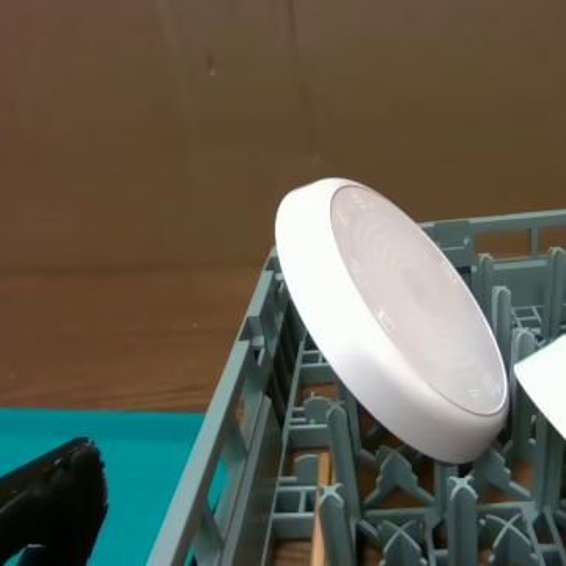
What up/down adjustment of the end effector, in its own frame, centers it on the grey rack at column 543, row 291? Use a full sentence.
The TCP, moving up or down in gripper coordinates to center on the grey rack at column 543, row 291, needs to go 119 millimeters down.

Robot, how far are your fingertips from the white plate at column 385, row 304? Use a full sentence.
The distance from the fingertips to the white plate at column 385, row 304 is 150 millimeters.

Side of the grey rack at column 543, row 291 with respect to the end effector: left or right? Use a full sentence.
From the hand's current position, the grey rack at column 543, row 291 is to the right.

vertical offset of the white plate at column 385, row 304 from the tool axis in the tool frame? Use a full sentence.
In the gripper's own frame, the vertical correction needed to align with the white plate at column 385, row 304 is 39 millimeters down.

